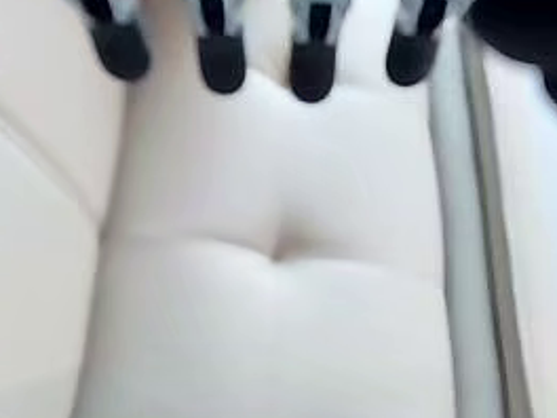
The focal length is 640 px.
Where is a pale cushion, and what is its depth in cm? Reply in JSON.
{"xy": [269, 345], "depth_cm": 54.0}
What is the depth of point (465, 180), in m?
0.703
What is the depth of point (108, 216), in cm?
55.3
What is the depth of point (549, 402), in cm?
59.0
